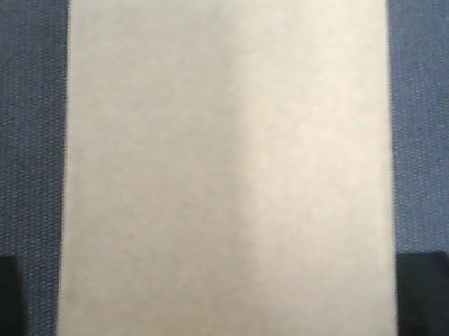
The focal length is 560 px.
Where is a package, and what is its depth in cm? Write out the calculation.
Position in the image: (225, 111)
Opposite edges: (65, 154), (390, 154)
Apparent size = 390 - 65 = 325 px
Physical size ~ 4.8 cm
Depth = focal length * physical size / apparent size = 560 * 4.8 / 325 = 8.3 cm
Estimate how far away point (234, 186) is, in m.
0.081
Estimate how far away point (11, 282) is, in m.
0.098
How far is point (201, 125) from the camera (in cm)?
8.3
